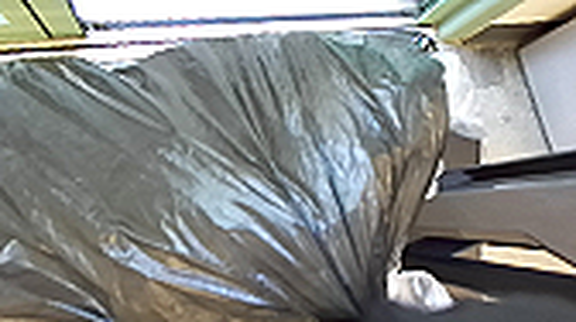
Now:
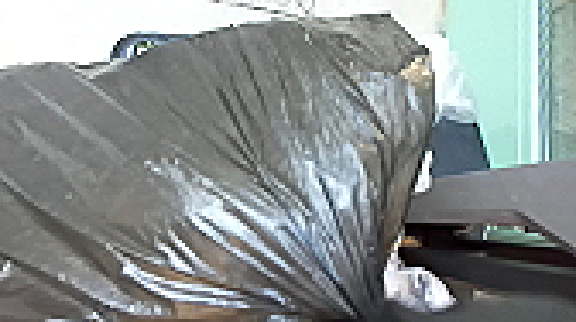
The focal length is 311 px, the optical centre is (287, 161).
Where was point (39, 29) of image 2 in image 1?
out of view
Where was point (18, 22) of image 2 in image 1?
out of view
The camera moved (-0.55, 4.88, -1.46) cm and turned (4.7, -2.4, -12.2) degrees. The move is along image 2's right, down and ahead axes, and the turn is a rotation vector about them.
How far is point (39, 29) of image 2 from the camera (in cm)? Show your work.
Match in image 1: out of view, so can't triangulate
Estimated depth ≈ 66.1 cm
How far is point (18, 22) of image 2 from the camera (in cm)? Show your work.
Match in image 1: out of view, so can't triangulate
Estimated depth ≈ 64.9 cm
